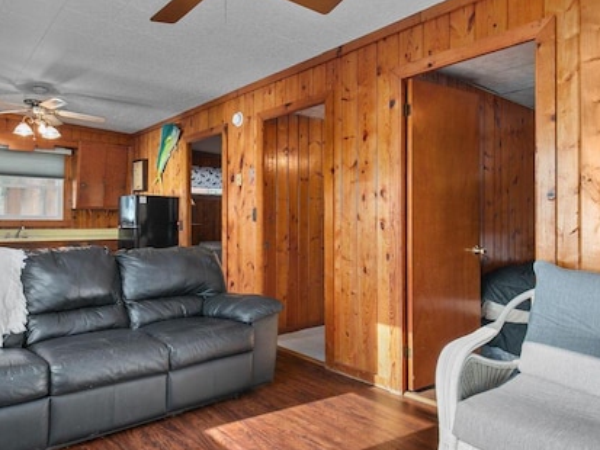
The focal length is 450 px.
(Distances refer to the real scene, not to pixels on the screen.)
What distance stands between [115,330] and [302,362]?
171 cm

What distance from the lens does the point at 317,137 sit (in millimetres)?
5174

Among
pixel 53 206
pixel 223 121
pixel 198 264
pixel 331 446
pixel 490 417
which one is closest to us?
pixel 490 417

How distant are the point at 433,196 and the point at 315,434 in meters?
1.81

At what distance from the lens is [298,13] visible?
2.94m

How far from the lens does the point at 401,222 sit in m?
3.19

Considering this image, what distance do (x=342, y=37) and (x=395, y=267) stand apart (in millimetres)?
1725

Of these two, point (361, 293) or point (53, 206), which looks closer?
point (361, 293)

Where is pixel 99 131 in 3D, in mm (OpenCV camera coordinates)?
(-2892, -1350, 6126)

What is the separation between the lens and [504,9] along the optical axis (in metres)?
2.71

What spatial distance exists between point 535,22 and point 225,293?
2.56 m

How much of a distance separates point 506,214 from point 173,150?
3758 millimetres

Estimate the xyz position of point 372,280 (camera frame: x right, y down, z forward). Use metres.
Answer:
(0.51, 0.41, 3.36)

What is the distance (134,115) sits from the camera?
17.8 feet

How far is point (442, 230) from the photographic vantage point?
11.1ft

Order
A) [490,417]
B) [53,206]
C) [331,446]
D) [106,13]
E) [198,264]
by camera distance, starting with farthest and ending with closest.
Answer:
[53,206]
[198,264]
[106,13]
[331,446]
[490,417]

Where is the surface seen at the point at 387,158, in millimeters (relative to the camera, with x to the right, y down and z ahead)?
(597, -465, 3265)

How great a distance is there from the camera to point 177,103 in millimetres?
4980

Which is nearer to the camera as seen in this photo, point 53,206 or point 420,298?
point 420,298

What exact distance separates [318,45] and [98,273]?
2362 millimetres

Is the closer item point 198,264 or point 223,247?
point 198,264

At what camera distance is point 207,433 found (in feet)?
7.93

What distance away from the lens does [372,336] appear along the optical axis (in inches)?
132
